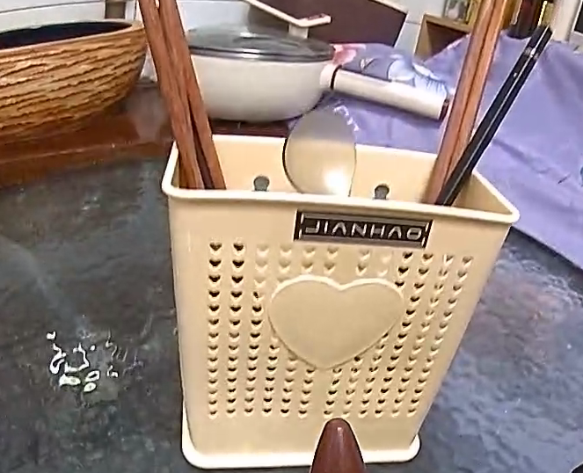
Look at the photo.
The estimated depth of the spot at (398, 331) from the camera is 23.4 centimetres.
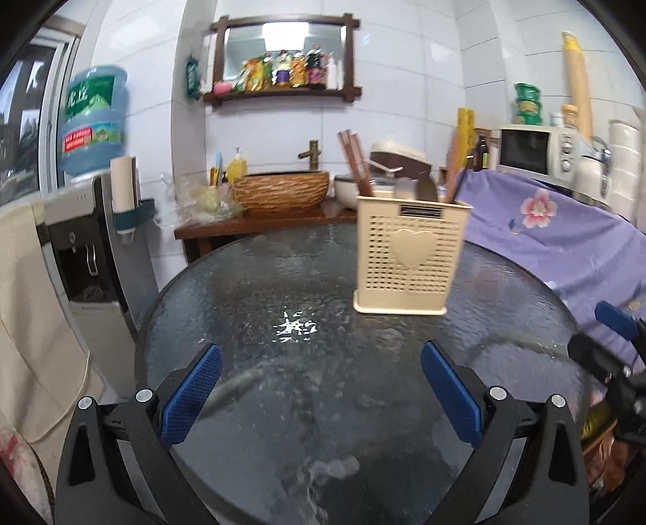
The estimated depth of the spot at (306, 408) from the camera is 20.1 centimetres.
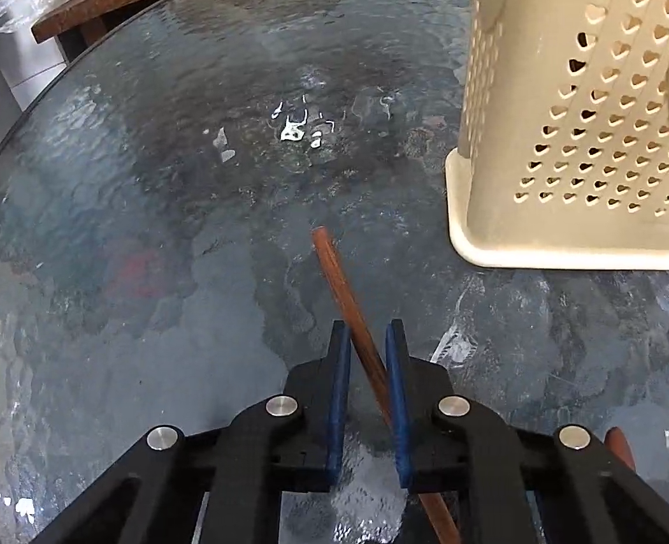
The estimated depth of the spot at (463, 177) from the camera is 15.4 centimetres.
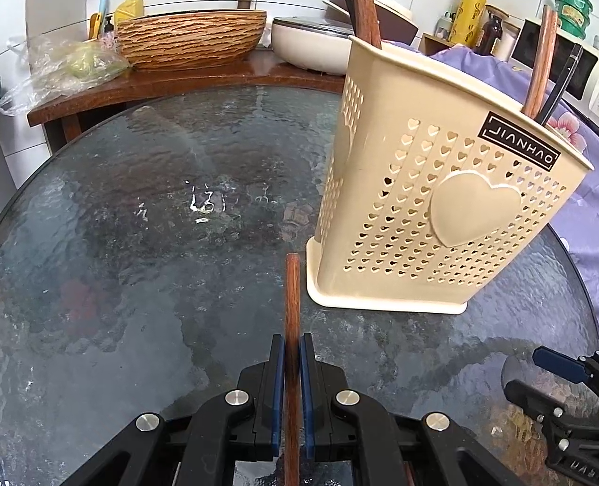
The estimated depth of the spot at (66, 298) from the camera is 15.8 centimetres.
